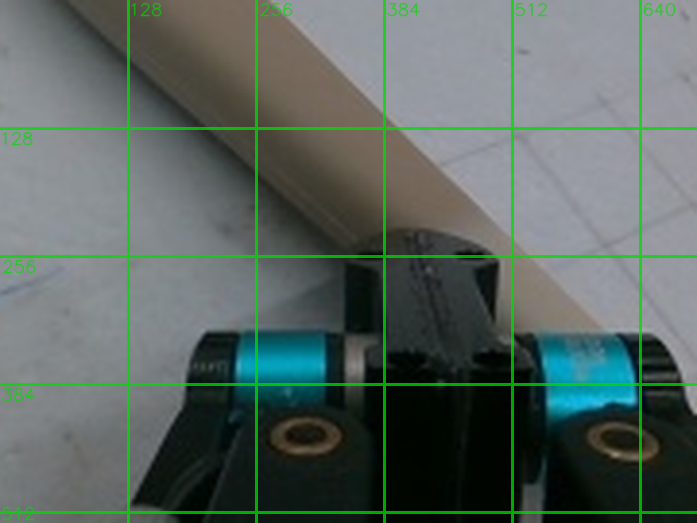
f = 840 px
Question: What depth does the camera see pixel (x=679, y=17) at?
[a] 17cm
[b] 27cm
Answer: [a]

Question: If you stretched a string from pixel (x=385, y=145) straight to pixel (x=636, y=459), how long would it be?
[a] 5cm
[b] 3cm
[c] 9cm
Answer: [a]

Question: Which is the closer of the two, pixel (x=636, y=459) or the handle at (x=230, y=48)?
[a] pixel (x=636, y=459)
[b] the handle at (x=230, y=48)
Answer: [a]

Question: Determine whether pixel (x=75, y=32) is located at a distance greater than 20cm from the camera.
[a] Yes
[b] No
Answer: [b]

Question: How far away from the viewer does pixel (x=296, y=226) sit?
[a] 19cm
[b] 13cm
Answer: [b]

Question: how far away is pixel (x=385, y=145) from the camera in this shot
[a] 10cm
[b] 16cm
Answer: [a]

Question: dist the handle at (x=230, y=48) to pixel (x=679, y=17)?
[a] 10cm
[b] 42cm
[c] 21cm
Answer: [a]

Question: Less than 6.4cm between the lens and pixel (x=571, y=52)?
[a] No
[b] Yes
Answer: [a]

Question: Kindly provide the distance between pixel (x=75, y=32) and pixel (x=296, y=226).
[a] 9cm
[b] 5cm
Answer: [b]

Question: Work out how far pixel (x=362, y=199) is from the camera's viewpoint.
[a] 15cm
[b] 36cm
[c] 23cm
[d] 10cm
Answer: [d]

